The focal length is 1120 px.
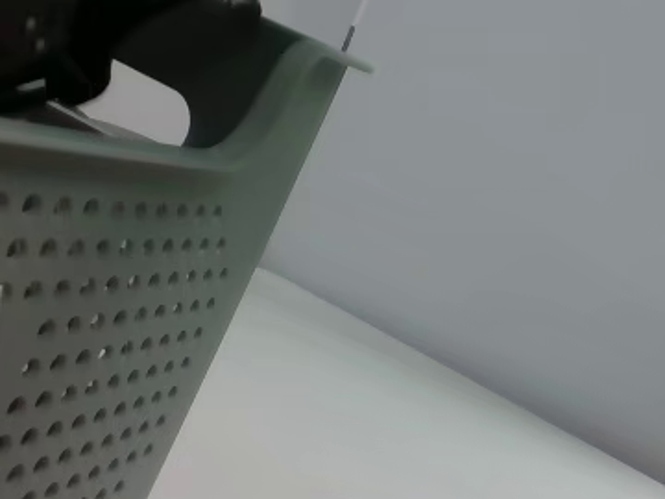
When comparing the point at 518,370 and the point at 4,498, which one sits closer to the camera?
the point at 4,498

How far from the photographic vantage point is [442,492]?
1.940 ft

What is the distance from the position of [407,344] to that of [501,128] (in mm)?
186

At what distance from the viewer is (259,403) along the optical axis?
0.610 m

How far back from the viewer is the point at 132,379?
1.056 feet

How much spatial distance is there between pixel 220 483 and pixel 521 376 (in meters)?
0.415

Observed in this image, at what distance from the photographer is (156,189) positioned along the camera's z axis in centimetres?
28.0

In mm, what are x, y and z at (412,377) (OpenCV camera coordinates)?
(56, 90, 785)

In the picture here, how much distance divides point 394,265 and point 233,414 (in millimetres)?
335

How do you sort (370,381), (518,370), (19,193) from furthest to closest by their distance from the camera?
(518,370) → (370,381) → (19,193)

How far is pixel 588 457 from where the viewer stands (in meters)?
0.773

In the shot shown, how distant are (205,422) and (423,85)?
1.334 ft

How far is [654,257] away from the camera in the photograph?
2.700ft

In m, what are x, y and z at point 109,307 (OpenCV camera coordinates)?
(-0.055, 0.015, 0.287)

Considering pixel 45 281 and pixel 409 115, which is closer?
pixel 45 281

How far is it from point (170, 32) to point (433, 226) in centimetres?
49.1

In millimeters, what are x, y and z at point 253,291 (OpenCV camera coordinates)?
(-58, 31, 838)

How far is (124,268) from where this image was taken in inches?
11.23

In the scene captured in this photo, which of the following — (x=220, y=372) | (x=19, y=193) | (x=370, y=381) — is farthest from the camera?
(x=370, y=381)

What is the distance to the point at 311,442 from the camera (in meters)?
0.586

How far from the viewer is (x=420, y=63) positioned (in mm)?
874

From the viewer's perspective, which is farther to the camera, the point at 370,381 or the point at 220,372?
the point at 370,381

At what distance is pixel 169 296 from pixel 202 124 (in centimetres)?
10.6
